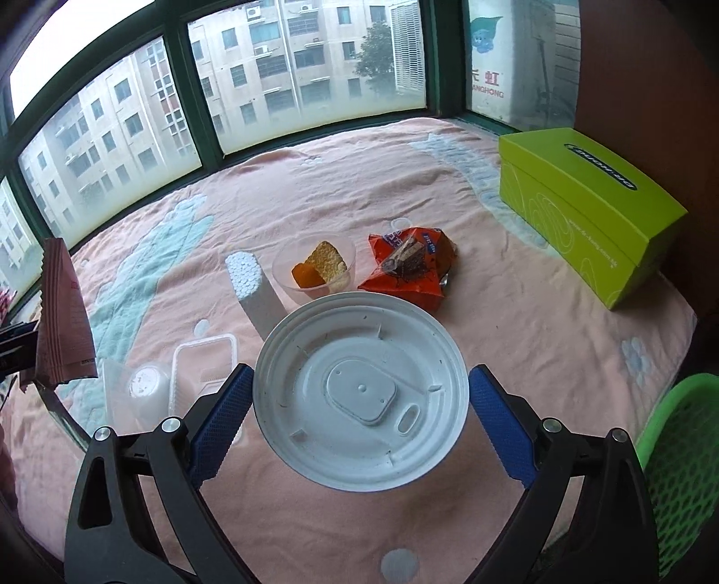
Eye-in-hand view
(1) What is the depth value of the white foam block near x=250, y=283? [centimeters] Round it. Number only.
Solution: 17
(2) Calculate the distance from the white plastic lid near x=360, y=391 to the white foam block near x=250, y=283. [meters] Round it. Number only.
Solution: 0.10
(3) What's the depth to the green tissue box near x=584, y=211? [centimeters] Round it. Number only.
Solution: 18
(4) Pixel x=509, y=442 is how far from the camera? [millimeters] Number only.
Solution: 70
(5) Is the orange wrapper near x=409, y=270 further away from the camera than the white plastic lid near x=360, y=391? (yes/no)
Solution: yes
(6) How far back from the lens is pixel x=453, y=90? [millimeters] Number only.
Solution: 573
